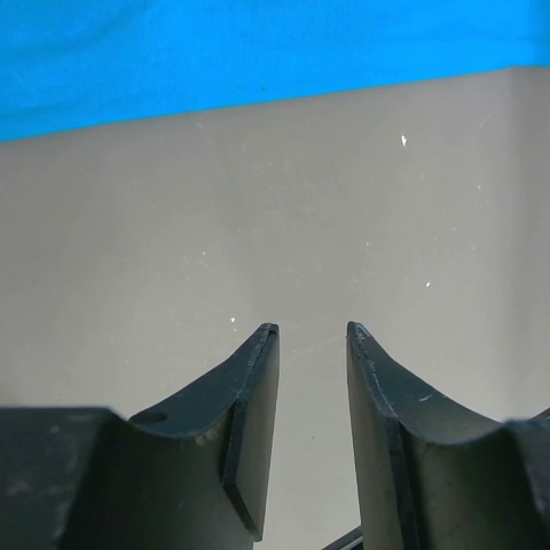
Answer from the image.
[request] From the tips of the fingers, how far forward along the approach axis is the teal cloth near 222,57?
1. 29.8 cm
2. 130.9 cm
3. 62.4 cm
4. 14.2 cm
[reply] 4
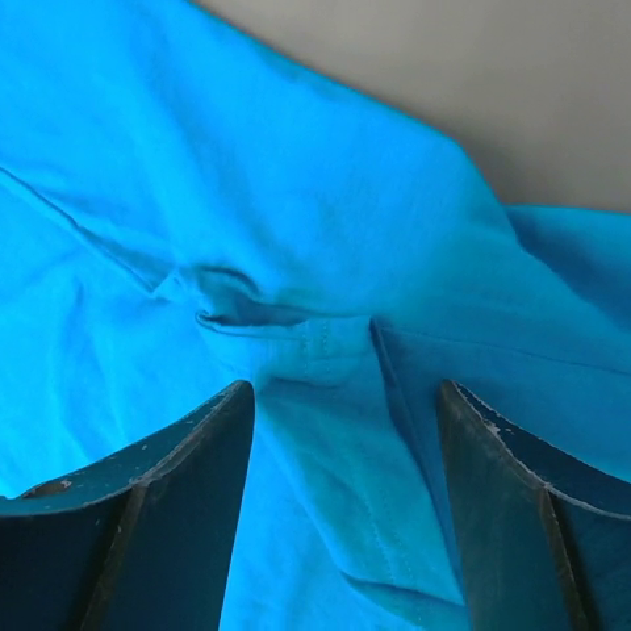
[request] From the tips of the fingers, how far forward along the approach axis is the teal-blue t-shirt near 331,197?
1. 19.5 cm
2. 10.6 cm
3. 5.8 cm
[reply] 3
